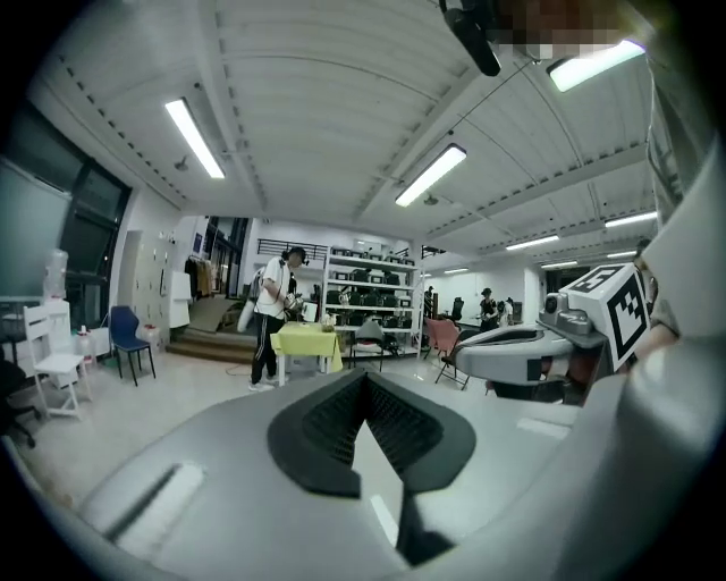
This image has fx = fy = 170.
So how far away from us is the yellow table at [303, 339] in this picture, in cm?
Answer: 168.3 cm
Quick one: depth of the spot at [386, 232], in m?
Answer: 3.828 m
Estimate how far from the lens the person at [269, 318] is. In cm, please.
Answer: 186.7 cm
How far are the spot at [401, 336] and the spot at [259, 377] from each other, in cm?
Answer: 303.0 cm
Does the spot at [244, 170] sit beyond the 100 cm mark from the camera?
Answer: yes
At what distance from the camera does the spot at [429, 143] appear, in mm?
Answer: 1532 mm
